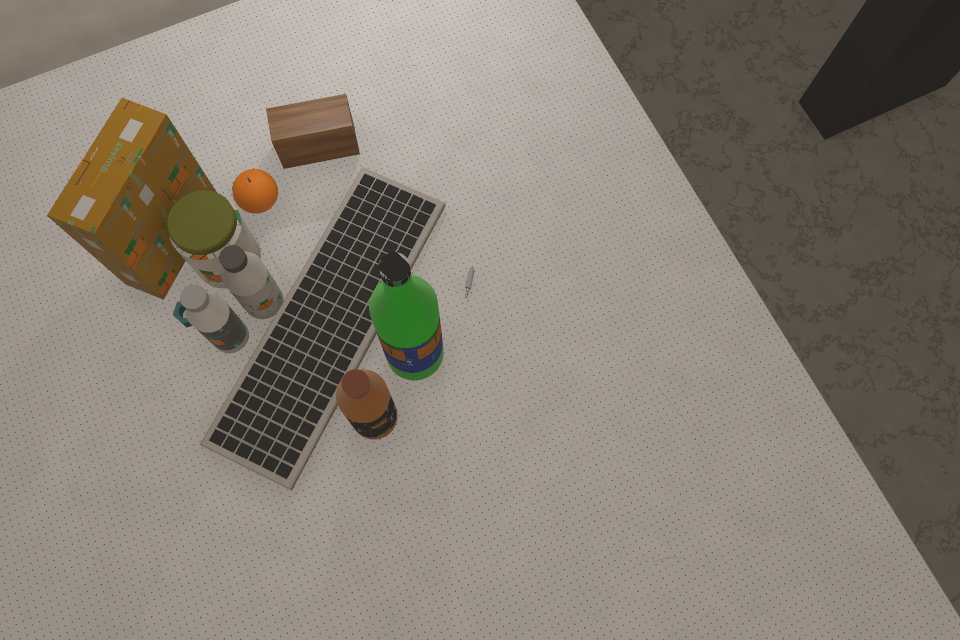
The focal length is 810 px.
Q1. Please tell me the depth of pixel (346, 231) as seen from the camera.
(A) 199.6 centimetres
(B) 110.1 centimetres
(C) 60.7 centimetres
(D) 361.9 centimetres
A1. B

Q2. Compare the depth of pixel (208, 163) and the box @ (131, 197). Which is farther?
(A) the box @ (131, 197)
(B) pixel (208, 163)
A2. B

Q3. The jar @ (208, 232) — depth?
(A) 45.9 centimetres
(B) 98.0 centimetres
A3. B

